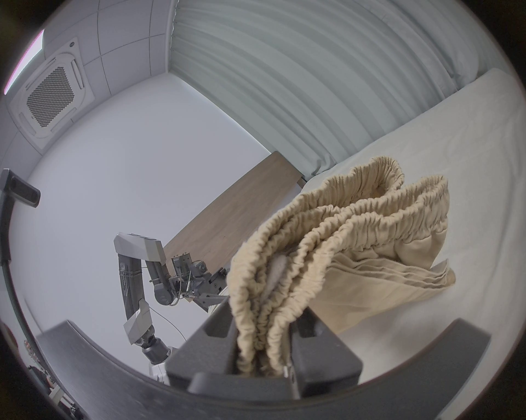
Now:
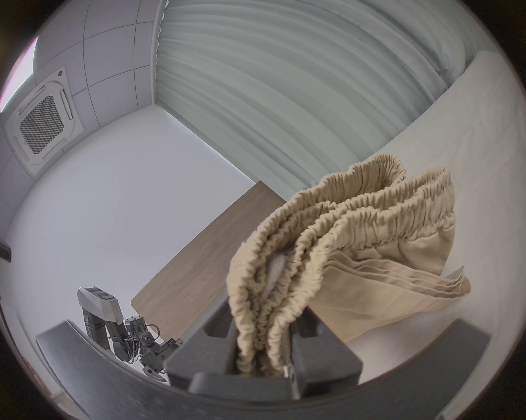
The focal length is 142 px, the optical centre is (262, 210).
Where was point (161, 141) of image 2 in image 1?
[178, 107]
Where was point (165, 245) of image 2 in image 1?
[186, 206]
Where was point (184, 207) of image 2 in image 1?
[203, 171]
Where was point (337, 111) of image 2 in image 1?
[357, 93]
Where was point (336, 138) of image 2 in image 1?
[353, 117]
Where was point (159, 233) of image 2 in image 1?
[179, 194]
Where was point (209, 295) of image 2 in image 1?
[228, 252]
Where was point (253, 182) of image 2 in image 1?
[269, 152]
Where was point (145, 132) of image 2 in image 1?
[159, 99]
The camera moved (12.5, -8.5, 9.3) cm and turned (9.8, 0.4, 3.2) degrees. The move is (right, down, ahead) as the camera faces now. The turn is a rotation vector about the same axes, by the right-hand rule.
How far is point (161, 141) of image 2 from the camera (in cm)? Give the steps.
In image 1: (178, 107)
Lens distortion: too large to triangulate
Depth ≈ 128.3 cm
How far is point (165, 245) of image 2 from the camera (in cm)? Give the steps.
In image 1: (186, 206)
Lens distortion: too large to triangulate
Depth ≈ 91.5 cm
